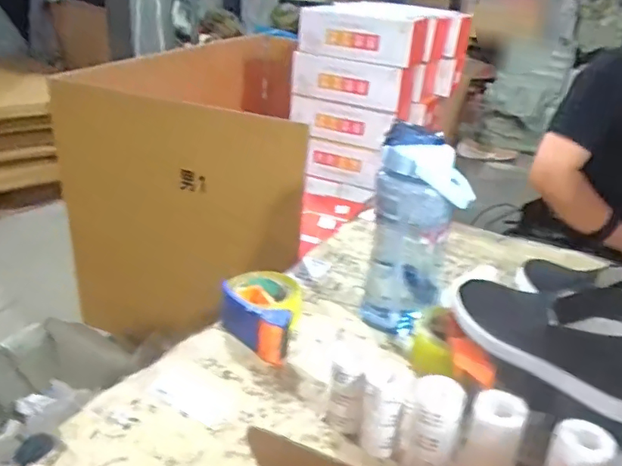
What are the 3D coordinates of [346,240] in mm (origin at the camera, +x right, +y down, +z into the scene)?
(68, 15, 1082)

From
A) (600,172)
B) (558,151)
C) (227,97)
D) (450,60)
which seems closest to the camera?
(558,151)

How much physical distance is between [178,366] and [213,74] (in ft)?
4.238

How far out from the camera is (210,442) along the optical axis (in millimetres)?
612

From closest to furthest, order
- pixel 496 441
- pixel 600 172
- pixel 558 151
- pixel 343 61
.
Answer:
pixel 496 441
pixel 558 151
pixel 600 172
pixel 343 61

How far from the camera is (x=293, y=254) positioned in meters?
1.037

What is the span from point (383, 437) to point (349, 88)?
107.6 cm

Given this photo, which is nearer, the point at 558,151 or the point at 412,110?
the point at 558,151

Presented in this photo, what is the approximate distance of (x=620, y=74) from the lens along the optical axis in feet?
3.770

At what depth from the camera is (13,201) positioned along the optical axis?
2.635m

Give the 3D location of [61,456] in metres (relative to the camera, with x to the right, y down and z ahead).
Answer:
(-0.258, 0.231, 0.576)

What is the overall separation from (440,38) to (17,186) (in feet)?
6.628

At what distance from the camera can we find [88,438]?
0.600 meters

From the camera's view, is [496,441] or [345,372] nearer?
[496,441]

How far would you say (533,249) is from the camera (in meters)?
1.144

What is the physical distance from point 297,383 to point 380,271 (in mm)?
199

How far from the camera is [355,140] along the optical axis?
62.17 inches

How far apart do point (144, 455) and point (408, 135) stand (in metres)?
0.501

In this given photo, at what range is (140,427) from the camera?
62.9cm

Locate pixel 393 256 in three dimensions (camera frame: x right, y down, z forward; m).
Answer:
(0.116, 0.033, 0.777)

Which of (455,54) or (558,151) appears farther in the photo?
(455,54)

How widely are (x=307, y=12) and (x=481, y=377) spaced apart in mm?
1143

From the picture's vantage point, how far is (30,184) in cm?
262.9
